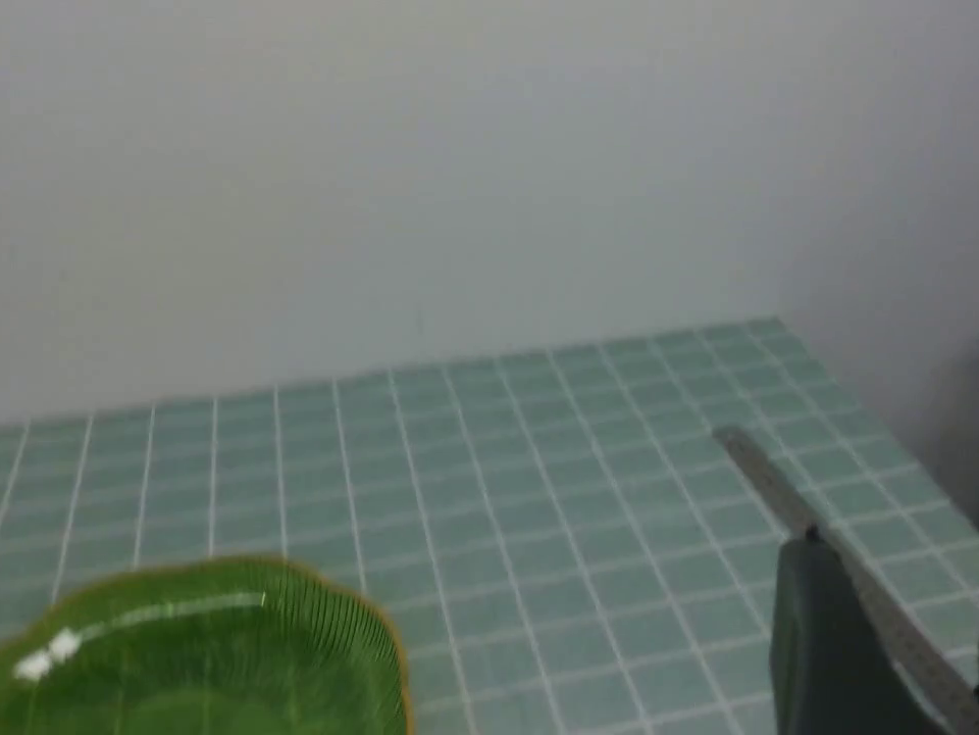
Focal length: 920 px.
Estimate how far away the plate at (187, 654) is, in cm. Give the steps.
True size: about 21.3 cm
Opposite edges: (3, 645), (401, 645)
Size in the image = 401 - 3 = 398 px
Distance = focal length * true size / size in the image = 920 * 21.3 / 398 = 49.2 cm
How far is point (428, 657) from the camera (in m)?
0.53
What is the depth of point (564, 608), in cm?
56.3
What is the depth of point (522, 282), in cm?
74.4
